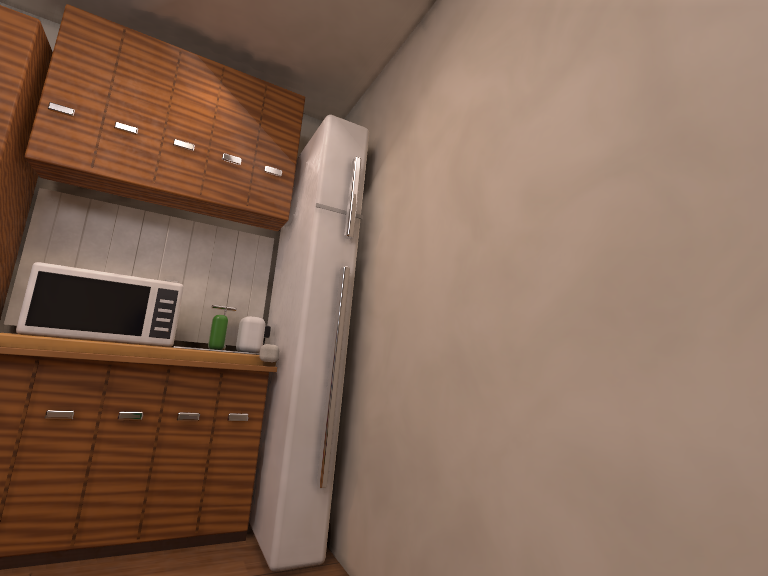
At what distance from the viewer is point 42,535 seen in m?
1.644

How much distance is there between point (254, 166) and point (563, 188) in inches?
69.47

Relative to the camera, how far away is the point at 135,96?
203.9 cm

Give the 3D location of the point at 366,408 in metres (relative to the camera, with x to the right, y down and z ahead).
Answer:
(-0.083, 0.570, 1.890)

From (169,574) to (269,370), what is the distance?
0.916 m

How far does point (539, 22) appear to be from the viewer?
1.270 m

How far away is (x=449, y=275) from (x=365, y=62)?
1.620 metres

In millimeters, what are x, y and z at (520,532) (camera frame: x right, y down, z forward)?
(350, 626, 1024)

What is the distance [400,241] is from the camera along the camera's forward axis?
1.861m

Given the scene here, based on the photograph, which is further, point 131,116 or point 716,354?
point 131,116

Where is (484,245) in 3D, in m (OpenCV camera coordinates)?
(0.334, -0.141, 1.330)

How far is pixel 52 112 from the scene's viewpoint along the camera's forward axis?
1.867m

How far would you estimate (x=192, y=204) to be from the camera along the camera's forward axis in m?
2.203

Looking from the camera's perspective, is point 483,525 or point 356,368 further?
point 356,368

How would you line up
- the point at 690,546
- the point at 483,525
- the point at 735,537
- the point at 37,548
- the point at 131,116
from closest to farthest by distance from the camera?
the point at 735,537
the point at 690,546
the point at 483,525
the point at 37,548
the point at 131,116

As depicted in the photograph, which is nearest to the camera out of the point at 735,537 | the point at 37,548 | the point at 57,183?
the point at 735,537

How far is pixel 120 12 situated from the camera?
2176 mm

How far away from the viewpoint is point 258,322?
2249 millimetres

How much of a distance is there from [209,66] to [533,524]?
2583mm

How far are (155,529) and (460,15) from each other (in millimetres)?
2654

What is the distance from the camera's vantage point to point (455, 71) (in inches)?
65.90

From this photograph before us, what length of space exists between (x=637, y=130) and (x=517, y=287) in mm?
479
